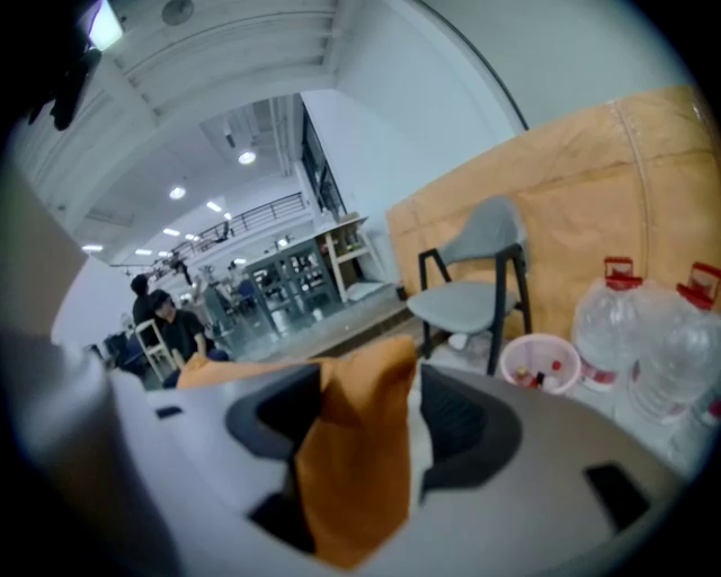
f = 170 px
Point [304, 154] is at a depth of 5.00 meters.
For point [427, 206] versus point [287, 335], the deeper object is point [287, 335].
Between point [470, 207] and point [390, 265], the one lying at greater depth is point [390, 265].
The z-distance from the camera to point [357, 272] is 2.85 meters.
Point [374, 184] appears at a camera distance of 1.59 meters.
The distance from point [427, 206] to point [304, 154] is 6.22 meters.
